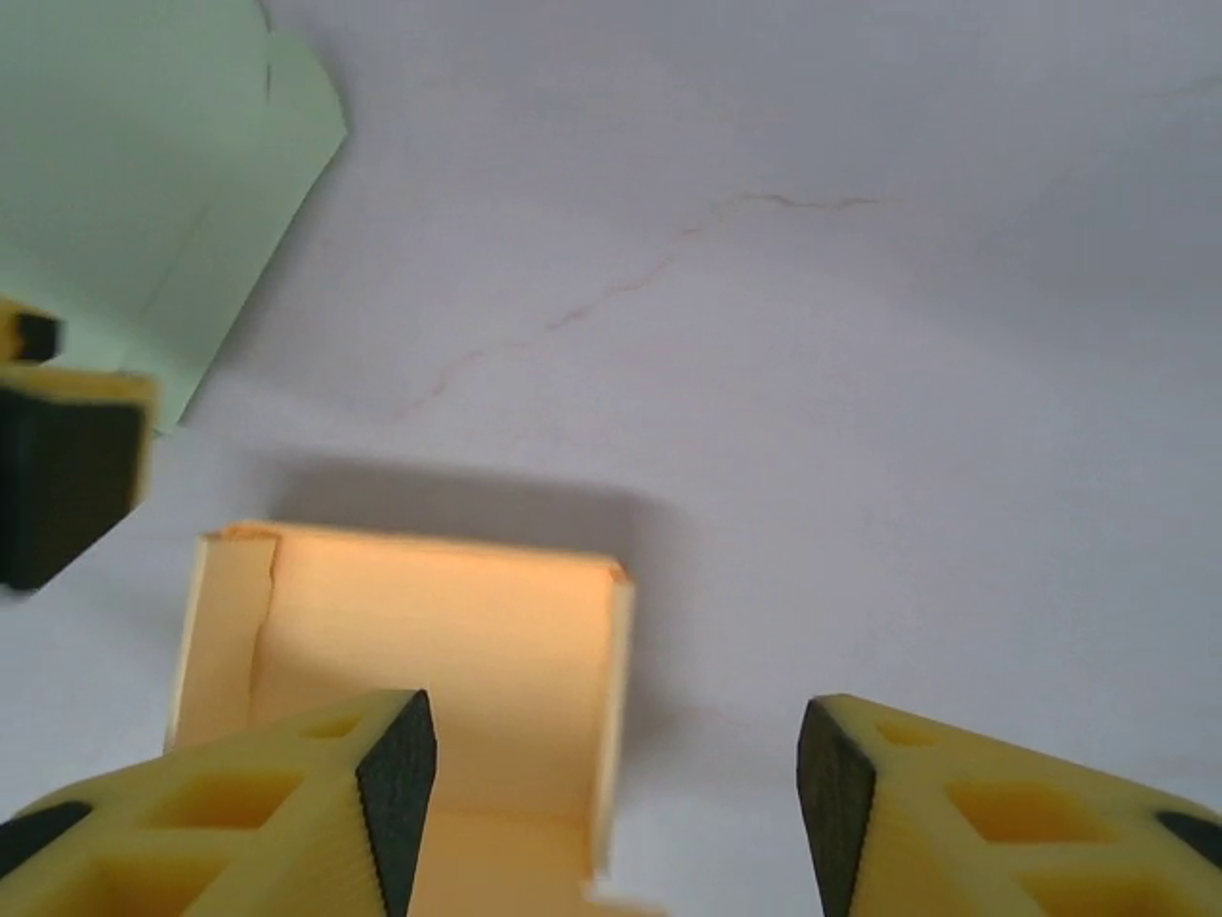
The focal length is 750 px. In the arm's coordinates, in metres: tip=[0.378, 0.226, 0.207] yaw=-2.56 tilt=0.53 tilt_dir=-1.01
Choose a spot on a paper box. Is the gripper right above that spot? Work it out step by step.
Paper box: at (308, 619)
Spot straight below the gripper: (607, 577)
Offset right in the picture ≈ -0.119 m
Offset up in the picture ≈ -0.019 m
Picture right, in the arm's axes = (cos(yaw), sin(yaw)) = (cos(-2.56), sin(-2.56)) = (-0.836, -0.549)
Picture up, in the arm's axes = (-sin(yaw), cos(yaw)) = (0.549, -0.836)
Move = offset right × picture right + offset up × picture up = -0.119 × (-0.836, -0.549) + (-0.019) × (0.549, -0.836) = (0.089, 0.081) m
Goal = tip + move = (0.378, 0.226) + (0.089, 0.081) = (0.467, 0.307) m
Length of the move = √(0.089² + 0.081²) = 0.120 m
Lined up (within 0.02 m)? 0.120 ≥ 0.02, so no
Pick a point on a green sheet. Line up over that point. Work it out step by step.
Green sheet: at (172, 128)
Spot straight below the gripper: (607, 577)
Offset right in the picture ≈ -0.186 m
Offset up in the picture ≈ 0.186 m
Picture right, in the arm's axes = (cos(yaw), sin(yaw)) = (cos(-2.56), sin(-2.56)) = (-0.836, -0.549)
Picture up, in the arm's axes = (-sin(yaw), cos(yaw)) = (0.549, -0.836)
Move = offset right × picture right + offset up × picture up = -0.186 × (-0.836, -0.549) + 0.186 × (0.549, -0.836) = (0.258, -0.053) m
Goal = tip + move = (0.378, 0.226) + (0.258, -0.053) = (0.636, 0.173) m
Length of the move = √(0.258² + (-0.053)²) = 0.263 m
Lined up before the move (within 0.02 m)? 0.263 ≥ 0.02, so no
